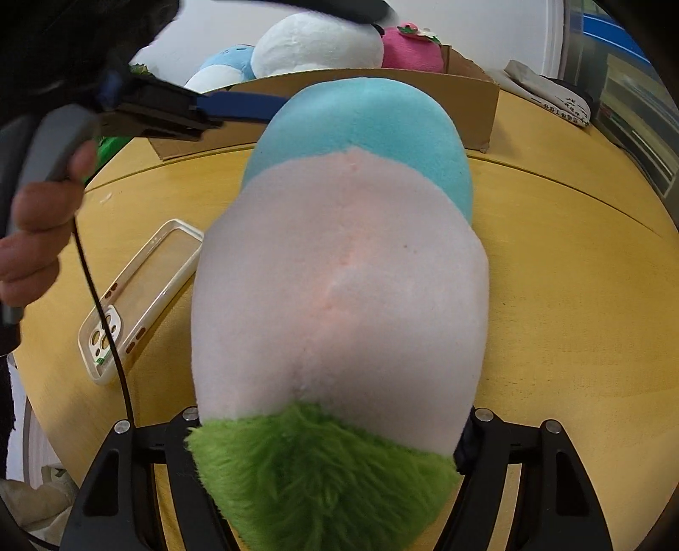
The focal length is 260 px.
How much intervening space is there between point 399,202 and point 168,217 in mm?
244

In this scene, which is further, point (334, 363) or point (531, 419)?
point (531, 419)

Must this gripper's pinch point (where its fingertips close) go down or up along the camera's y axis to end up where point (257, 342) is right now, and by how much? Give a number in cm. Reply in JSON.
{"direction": "up", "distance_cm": 2.5}

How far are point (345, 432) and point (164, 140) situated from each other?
1.326ft

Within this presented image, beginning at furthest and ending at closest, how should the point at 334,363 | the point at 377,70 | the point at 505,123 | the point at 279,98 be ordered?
the point at 505,123 → the point at 377,70 → the point at 279,98 → the point at 334,363

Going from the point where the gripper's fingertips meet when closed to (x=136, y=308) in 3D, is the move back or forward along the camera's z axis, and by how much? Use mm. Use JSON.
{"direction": "forward", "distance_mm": 35}

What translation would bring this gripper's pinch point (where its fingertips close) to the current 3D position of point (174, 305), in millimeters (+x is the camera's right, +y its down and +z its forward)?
(-116, -27, 32)

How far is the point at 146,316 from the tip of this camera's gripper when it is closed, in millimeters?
140

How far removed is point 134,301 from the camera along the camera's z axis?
168mm

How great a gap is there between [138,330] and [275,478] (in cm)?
16.4

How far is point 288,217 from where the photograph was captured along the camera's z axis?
0.221ft

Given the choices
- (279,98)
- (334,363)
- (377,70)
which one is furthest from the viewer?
(377,70)

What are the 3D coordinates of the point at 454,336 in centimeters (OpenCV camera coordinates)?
(2.8, 1.1, 5.8)

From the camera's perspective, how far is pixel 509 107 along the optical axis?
0.30m

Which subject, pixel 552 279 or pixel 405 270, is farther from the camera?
pixel 552 279

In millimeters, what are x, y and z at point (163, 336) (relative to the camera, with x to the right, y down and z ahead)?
(-118, 30, 149)

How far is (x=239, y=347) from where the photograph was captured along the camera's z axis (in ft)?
0.19

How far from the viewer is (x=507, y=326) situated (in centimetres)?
12.7

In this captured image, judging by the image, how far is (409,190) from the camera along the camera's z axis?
7.1 centimetres

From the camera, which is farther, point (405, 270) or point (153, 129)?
point (153, 129)

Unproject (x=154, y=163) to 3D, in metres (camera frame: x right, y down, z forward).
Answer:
(-0.297, -0.210, 0.312)

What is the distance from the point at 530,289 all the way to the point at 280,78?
275 mm

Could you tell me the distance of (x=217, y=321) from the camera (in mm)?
62

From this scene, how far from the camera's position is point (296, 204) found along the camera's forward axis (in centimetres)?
6.9

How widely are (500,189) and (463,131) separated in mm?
75

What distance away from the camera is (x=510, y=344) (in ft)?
0.40
